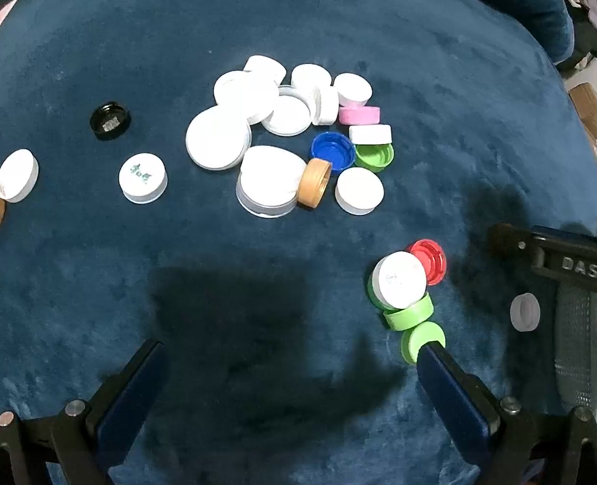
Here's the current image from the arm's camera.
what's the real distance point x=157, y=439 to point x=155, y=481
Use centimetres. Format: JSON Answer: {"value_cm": 3.1}
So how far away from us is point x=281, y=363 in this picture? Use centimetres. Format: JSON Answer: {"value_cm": 15.2}
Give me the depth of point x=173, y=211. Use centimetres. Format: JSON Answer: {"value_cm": 16.1}
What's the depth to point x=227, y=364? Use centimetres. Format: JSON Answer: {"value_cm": 14.6}
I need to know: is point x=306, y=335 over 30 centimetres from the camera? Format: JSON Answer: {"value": false}
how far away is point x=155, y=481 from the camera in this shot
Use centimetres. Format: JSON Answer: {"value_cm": 11.6}
